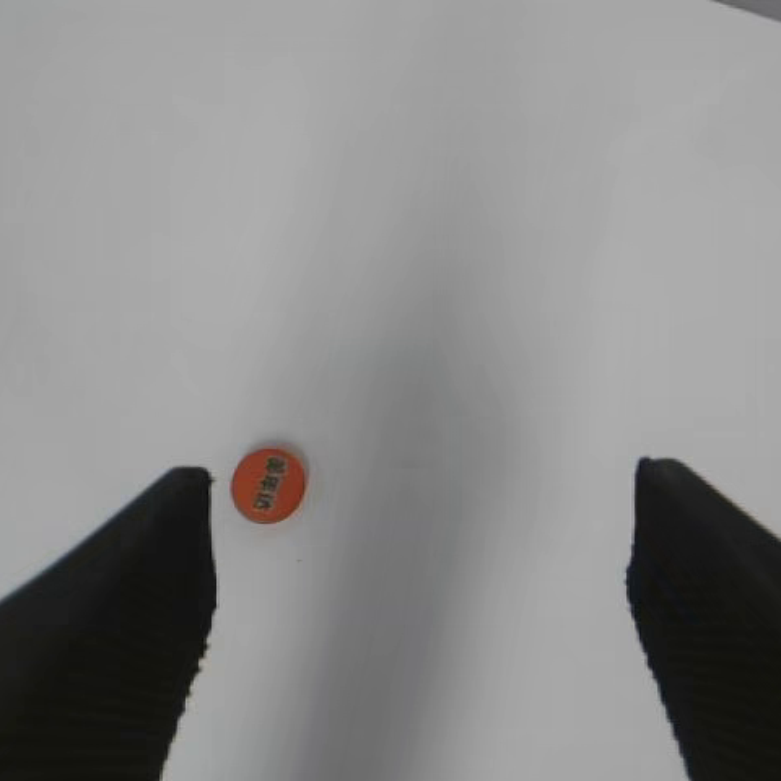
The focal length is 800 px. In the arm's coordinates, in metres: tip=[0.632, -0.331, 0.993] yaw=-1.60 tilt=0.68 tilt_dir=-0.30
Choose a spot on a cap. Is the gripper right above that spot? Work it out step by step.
Cap: at (269, 482)
Going straight down, the gripper lands at: (310, 537)
Gap right in the picture ≈ -0.017 m
Gap up in the picture ≈ 0.020 m
Picture right, in the arm's axes = (cos(yaw), sin(yaw)) = (cos(-1.60), sin(-1.60)) = (-0.029, -1.000)
Picture up, in the arm's axes = (-sin(yaw), cos(yaw)) = (1.000, -0.029)
Move = gap right × picture right + gap up × picture up = -0.017 × (-0.029, -1.000) + 0.020 × (1.000, -0.029) = (0.020, 0.016) m
Goal = tip + move = (0.632, -0.331) + (0.020, 0.016) = (0.652, -0.315) m
Distance to move = √(0.020² + 0.016²) = 0.026 m
Lined up (within 0.02 m)? 0.026 ≥ 0.02, so no
